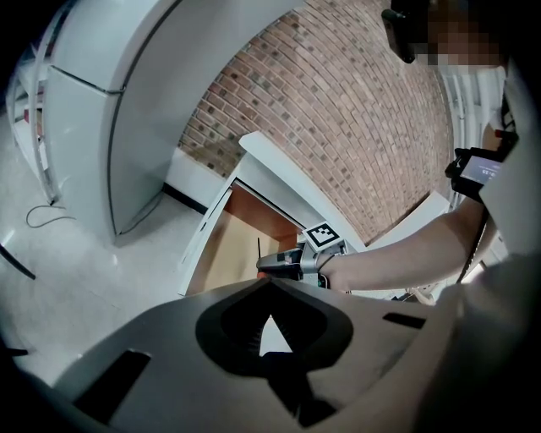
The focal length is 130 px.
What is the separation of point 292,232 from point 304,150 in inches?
23.11

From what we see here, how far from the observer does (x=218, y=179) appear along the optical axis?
31.94 inches

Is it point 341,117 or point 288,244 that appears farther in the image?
point 341,117

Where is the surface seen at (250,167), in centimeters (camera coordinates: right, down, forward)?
(-4.3, -11.1, 27.2)

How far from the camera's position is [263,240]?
1.535 ft

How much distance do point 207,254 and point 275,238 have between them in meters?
0.272

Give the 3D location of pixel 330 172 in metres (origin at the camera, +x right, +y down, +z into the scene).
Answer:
(0.444, -0.328, 0.853)

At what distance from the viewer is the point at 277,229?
1.493ft

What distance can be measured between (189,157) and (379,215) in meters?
1.841

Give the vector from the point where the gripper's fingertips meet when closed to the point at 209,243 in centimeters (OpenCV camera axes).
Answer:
(-17.1, 1.9, 21.0)

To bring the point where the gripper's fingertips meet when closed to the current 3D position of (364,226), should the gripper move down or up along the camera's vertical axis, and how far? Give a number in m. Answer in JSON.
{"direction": "down", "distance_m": 0.052}

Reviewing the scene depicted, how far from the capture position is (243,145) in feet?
0.665

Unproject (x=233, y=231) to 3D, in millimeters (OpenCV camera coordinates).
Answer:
(-116, 46, 397)

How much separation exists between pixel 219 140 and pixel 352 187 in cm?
104.5

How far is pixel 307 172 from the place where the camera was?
85.3 centimetres

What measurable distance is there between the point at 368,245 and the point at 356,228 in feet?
1.382

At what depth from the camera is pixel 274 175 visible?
0.279 meters

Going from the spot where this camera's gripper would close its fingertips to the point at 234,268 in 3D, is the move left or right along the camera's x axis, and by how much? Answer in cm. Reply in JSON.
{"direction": "left", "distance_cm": 10.9}

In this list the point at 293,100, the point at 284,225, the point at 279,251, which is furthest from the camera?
the point at 293,100

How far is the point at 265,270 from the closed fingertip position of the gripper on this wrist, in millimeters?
155

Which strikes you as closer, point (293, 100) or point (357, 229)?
point (293, 100)

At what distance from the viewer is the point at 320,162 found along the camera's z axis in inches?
31.86

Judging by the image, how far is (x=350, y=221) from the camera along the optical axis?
3.865ft

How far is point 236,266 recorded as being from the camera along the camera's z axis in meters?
0.349

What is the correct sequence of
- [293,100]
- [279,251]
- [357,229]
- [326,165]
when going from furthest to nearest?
[357,229] → [326,165] → [293,100] → [279,251]

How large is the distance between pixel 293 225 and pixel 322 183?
0.644 metres

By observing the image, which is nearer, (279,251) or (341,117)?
(279,251)
